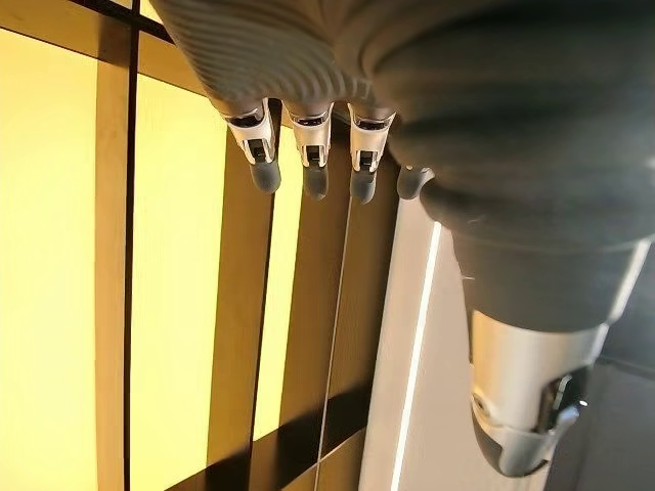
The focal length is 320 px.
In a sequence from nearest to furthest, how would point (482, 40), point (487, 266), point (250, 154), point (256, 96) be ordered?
point (482, 40) → point (487, 266) → point (256, 96) → point (250, 154)

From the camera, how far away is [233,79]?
9.1cm

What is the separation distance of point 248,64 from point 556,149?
0.243 feet

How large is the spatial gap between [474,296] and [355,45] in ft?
0.19

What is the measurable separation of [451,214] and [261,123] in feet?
0.33

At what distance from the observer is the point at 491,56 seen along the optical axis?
0.158ft

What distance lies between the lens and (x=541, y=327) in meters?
0.07

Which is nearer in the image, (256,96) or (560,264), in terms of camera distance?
(560,264)

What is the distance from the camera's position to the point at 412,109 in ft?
0.20

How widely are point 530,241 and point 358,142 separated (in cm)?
12.1

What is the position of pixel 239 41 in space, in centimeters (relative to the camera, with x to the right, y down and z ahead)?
(-2.2, -5.2, 7.6)

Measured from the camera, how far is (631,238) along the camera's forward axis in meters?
0.06

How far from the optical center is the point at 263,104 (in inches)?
4.85

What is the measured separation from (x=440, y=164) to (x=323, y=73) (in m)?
0.04

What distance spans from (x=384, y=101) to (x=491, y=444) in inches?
3.57

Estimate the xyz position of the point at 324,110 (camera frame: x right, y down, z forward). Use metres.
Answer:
(-0.004, -0.062, 0.129)

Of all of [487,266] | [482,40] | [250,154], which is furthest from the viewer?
[250,154]

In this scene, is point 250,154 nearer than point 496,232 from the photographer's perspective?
No

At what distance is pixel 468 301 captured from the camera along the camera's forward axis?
0.08 m

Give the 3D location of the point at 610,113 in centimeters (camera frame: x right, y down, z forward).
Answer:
(4.1, -2.2, 4.7)

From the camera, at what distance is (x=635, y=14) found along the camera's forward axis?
0.137 feet

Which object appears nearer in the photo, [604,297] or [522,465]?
[604,297]

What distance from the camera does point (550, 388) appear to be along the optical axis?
0.241 ft
